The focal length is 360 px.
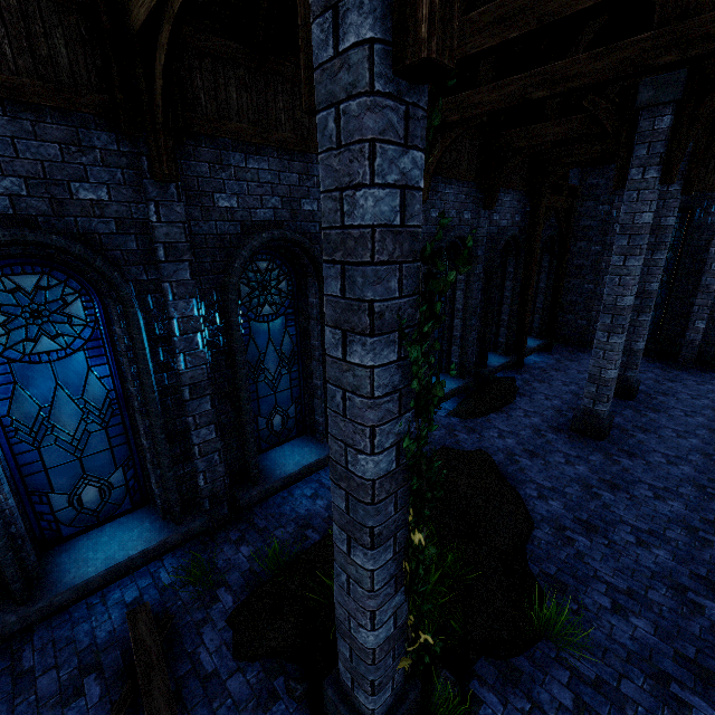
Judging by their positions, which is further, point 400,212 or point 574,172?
point 574,172

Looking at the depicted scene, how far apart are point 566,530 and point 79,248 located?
25.7 ft

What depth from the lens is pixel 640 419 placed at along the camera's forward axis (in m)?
9.35

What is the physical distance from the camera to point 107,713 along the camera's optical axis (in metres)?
3.69

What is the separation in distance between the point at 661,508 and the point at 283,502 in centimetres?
675

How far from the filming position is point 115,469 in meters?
5.14

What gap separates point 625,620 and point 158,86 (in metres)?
8.23

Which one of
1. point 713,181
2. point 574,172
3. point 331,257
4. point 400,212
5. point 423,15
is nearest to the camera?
point 423,15

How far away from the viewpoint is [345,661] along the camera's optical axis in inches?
126

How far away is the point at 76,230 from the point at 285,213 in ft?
9.01

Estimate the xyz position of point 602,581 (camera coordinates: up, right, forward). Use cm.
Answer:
(-313, 343, 500)

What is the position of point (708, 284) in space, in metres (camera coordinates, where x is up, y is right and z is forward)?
(2.48, 11.91, 12.12)

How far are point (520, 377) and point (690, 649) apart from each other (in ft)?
28.7

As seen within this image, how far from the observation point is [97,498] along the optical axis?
5.06 metres

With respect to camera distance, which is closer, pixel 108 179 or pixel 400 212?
pixel 400 212

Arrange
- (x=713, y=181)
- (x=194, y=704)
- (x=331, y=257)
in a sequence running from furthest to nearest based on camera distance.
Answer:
(x=713, y=181)
(x=194, y=704)
(x=331, y=257)

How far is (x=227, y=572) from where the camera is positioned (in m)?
5.23

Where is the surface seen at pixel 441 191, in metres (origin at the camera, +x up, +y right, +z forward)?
(3.84, 1.95, 8.27)

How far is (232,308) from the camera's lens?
5141 mm

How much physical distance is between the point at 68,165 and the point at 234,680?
5.86 m

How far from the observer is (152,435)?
4.89 meters

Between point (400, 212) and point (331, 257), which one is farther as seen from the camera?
point (331, 257)

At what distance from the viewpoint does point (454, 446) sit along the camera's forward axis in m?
8.29
